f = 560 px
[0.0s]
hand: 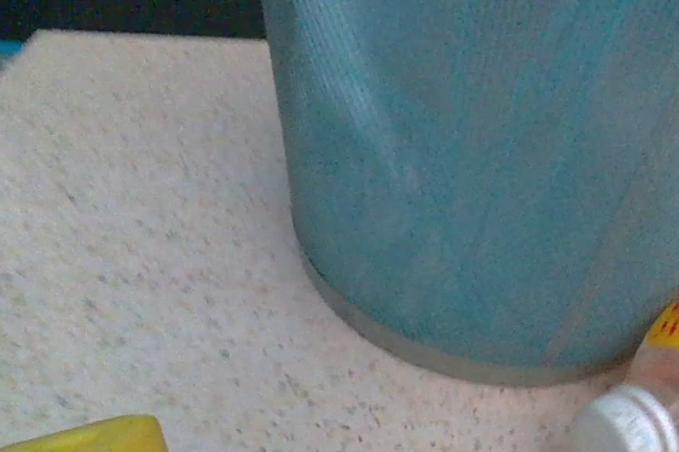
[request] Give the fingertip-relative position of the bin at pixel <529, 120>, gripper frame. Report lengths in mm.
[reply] Right by 28 mm; up by 36 mm; forward by 79 mm.
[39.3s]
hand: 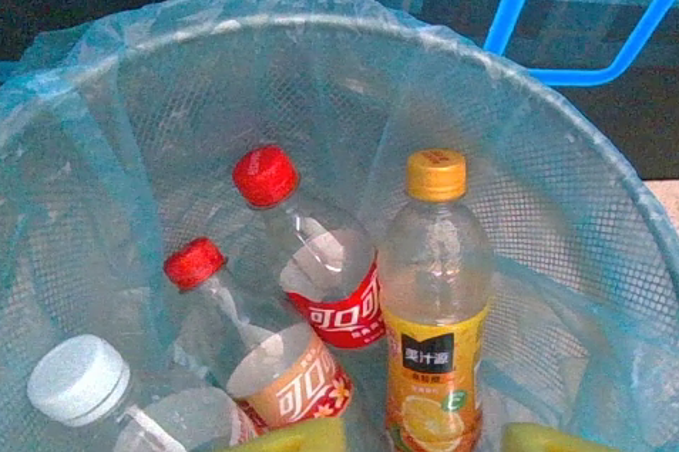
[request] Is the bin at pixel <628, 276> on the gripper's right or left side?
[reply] Right.
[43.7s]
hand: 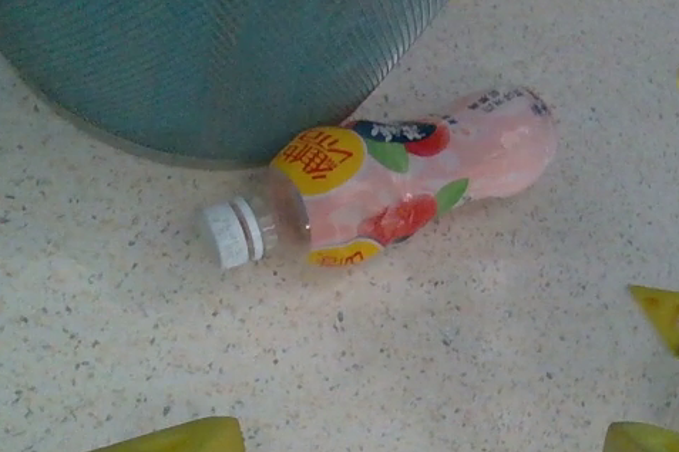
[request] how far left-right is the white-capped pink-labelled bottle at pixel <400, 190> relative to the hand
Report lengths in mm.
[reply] Left by 11 mm.
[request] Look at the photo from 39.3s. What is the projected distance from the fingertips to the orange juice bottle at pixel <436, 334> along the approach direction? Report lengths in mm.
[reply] 177 mm.
